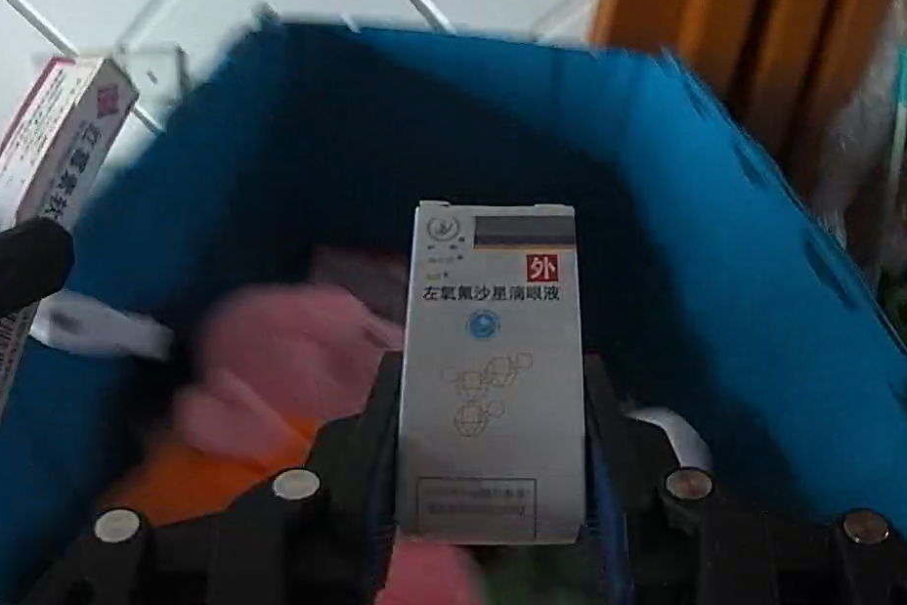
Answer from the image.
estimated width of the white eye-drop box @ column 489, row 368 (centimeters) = 3.1
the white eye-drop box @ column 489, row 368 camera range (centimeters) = 9.9
